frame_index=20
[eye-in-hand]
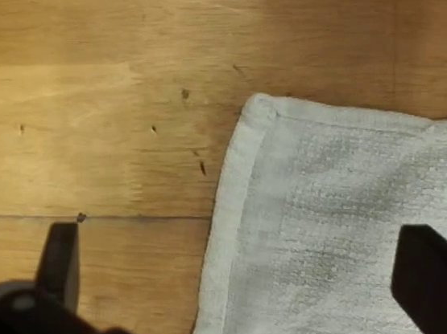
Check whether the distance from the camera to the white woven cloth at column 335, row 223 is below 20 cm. no
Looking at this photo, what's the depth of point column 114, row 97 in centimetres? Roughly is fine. 29 cm
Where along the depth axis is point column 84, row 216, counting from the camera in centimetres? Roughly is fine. 29 cm
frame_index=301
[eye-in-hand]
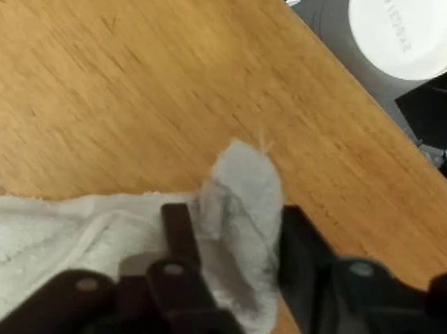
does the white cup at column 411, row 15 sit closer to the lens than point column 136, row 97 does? no
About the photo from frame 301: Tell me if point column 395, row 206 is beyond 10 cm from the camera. yes
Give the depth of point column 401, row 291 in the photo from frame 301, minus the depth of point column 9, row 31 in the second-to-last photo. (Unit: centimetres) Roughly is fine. -15 cm
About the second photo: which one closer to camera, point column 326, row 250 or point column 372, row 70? point column 326, row 250
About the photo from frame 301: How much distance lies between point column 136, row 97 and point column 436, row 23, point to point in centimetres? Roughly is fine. 15 cm
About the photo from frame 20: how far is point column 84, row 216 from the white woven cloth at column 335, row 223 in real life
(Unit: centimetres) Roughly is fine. 12 cm
